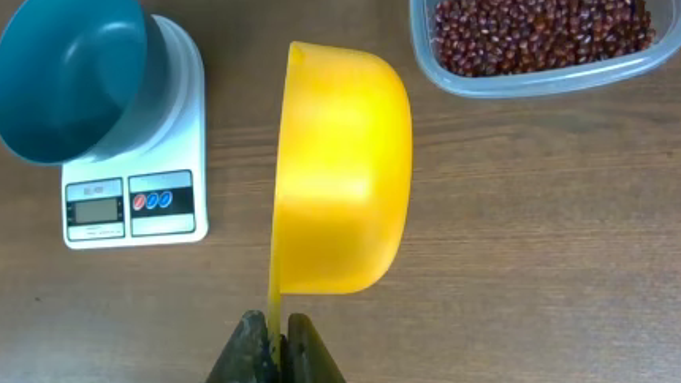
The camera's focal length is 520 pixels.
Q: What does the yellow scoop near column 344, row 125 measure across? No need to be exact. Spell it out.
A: twenty-seven millimetres
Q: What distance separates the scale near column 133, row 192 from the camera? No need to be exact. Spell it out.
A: four hundred seventy millimetres
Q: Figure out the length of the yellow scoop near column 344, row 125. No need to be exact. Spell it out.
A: fifty-two millimetres
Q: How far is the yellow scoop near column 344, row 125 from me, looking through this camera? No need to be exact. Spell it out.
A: one hundred one millimetres
